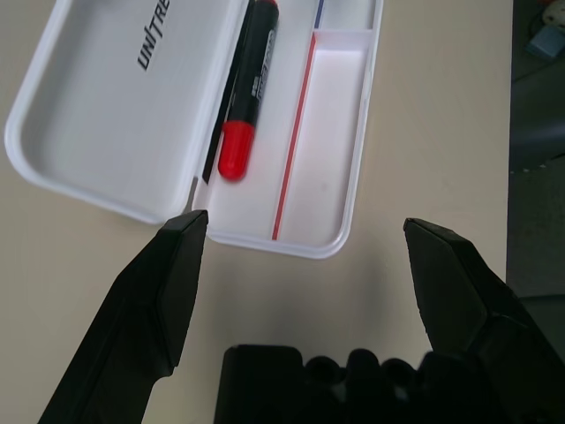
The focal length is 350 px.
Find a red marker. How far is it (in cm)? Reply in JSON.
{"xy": [248, 89], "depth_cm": 20.5}
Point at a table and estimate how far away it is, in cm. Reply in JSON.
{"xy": [71, 238], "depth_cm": 21.6}
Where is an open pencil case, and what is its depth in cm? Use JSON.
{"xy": [340, 168], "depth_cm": 19.3}
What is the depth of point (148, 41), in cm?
17.5
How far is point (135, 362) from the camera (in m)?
0.076
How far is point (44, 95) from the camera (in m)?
0.133
